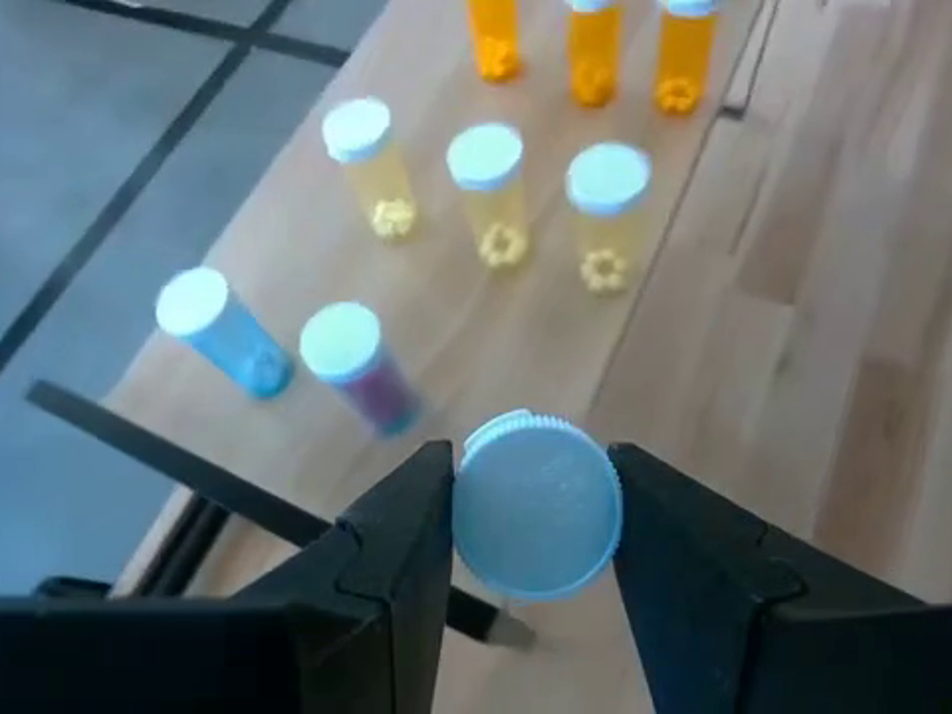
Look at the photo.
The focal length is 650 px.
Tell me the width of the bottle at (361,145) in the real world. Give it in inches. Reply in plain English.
From the image, the width of the bottle at (361,145) is estimated at 0.9in.
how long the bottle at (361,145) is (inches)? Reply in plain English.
The object referred to as the bottle at (361,145) is roughly 2.4in long.
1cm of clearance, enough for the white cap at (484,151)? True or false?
false
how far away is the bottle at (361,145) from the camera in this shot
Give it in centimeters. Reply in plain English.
Measured from the camera, the bottle at (361,145) is 23.7cm away.
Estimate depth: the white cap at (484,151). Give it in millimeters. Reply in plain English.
Along the camera's viewing axis, the white cap at (484,151) is 226mm out.
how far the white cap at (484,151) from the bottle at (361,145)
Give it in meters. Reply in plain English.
A straight line from the white cap at (484,151) to the bottle at (361,145) would be 0.047m long.
